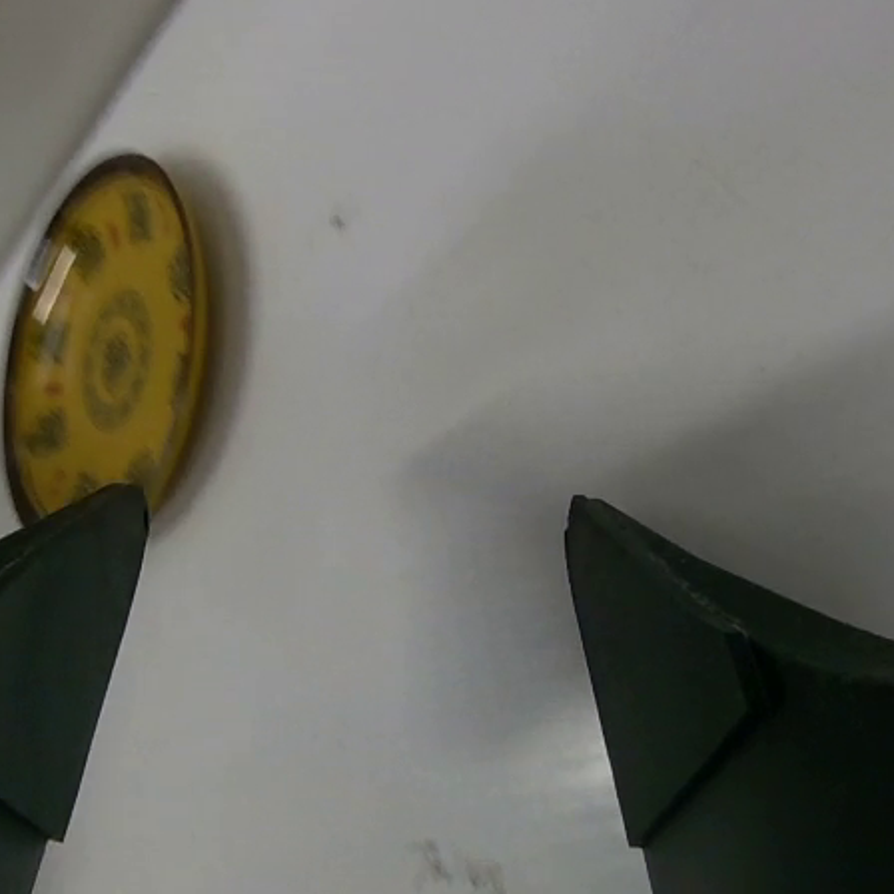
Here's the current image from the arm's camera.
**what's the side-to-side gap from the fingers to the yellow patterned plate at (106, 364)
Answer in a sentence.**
The left/right displacement of the yellow patterned plate at (106, 364) relative to the tool tip is 4.0 inches left.

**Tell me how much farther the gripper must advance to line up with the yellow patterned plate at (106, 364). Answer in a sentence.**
Ignoring sideways offset, the yellow patterned plate at (106, 364) is ahead of the fingertips along the gripper's axis by 5.0 inches.

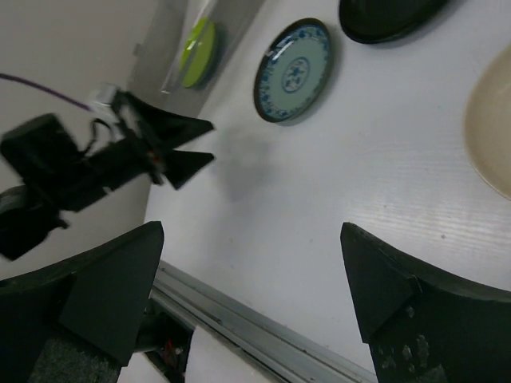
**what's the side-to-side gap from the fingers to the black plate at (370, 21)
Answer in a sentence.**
The left/right displacement of the black plate at (370, 21) relative to the tool tip is 5.0 inches right.

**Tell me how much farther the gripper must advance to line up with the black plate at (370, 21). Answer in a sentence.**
Ignoring sideways offset, the black plate at (370, 21) is ahead of the fingertips along the gripper's axis by 11.7 inches.

